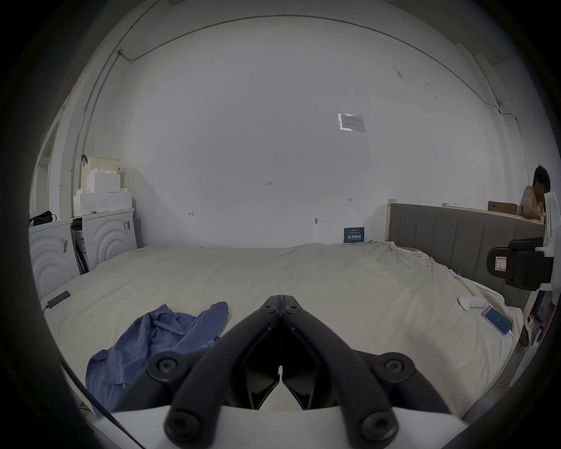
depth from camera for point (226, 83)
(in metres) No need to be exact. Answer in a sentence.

The distance between the lens and point (226, 83) is 1.03 m.

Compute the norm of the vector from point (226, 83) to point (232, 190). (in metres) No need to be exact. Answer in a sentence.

The distance of point (226, 83) from point (232, 190) is about 0.97 m.

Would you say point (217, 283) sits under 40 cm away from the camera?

no

